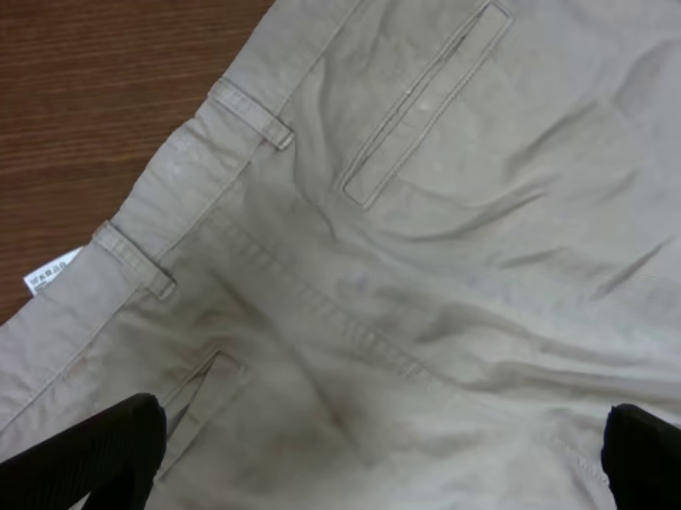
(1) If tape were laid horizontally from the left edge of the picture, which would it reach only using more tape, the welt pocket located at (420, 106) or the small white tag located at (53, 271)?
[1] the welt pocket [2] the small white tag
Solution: 1
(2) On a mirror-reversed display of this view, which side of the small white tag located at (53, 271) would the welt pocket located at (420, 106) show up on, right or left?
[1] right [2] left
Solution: 2
